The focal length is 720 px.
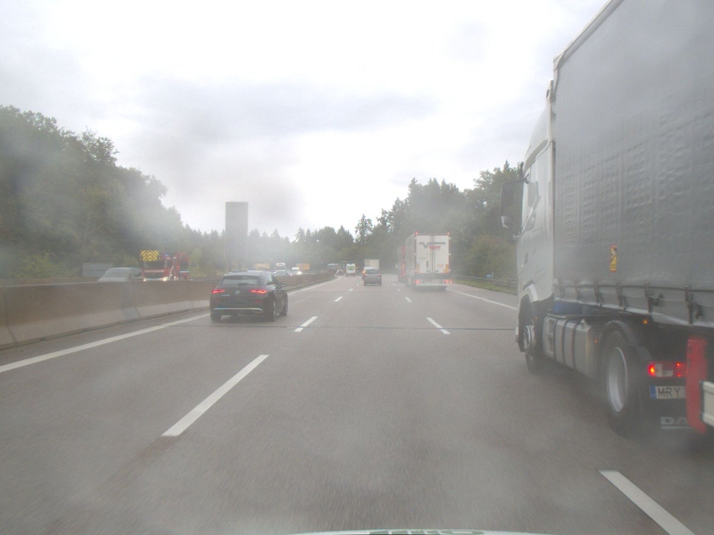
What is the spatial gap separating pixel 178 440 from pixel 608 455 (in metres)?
3.65

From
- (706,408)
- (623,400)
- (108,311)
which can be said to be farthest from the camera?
(108,311)

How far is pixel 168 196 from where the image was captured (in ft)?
212

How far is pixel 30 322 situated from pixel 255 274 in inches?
244

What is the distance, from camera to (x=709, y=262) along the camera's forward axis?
494cm

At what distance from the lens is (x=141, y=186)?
63.9 metres

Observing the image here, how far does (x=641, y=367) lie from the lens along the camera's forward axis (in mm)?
5301

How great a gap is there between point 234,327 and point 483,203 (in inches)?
1335

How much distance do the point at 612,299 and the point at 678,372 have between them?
1.46 metres

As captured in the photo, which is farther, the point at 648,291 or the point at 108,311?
the point at 108,311

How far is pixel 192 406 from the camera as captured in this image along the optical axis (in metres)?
7.99

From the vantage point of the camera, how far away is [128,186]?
63.6 meters

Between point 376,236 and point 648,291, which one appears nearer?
point 648,291

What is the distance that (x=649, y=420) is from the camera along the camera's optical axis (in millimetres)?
5249

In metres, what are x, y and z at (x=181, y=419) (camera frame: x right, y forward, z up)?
(-1.76, 7.33, -1.45)

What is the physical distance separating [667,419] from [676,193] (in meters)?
1.68

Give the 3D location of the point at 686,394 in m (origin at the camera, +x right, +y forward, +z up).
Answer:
(2.46, 5.30, -0.91)

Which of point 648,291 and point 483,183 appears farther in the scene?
point 483,183

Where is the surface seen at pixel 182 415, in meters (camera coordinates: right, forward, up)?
(-1.80, 7.52, -1.46)

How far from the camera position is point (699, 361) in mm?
5247

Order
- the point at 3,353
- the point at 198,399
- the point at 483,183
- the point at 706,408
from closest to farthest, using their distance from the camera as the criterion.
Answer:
the point at 706,408
the point at 198,399
the point at 3,353
the point at 483,183

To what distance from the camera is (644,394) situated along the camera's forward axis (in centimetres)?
622

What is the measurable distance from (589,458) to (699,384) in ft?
3.32
